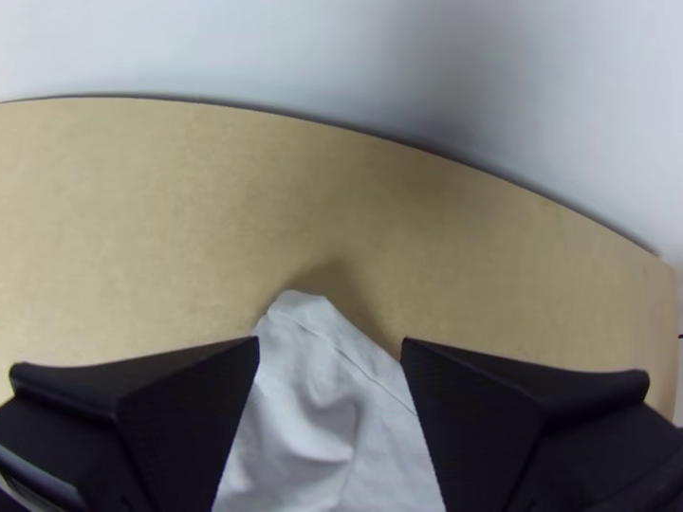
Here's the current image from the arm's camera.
Q1. Could you estimate how far pixel (508, 242) is from the camera (cm)?
A1. 25.6 cm.

Q2. Could you estimate how far pixel (462, 475) is from the camera (cm)?
A2. 6.1 cm.

Q3. Could you estimate how far pixel (390, 317) is from the camera (cm)?
A3. 20.5 cm.

Q4. Could you estimate how far pixel (106, 153) is from the camera (cm)?
A4. 16.8 cm.

Q5. Could you estimate how far pixel (417, 176) is from the camera (cm)?
A5. 23.8 cm.

Q6. Could you estimate how far pixel (163, 150) is from the camera (cm)?
A6. 18.1 cm.

Q7. What depth does the camera see pixel (254, 31) at (cm)?
A7. 15.7 cm.

